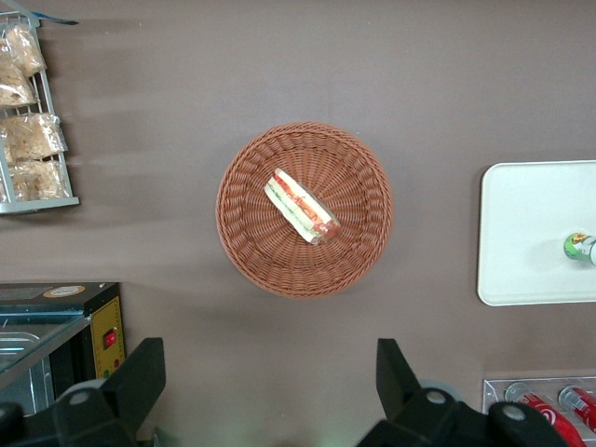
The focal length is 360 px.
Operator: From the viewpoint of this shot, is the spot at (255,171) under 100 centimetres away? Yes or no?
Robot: Yes.
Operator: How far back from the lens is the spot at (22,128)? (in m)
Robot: Approximately 0.544 metres.
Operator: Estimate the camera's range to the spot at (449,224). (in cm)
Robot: Approximately 63.4 centimetres.
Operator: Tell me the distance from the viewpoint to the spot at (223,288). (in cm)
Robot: Approximately 64.6 centimetres.
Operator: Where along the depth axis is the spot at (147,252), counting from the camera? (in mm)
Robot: Approximately 634 millimetres.
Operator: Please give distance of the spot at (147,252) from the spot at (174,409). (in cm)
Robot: Approximately 30.5 centimetres.
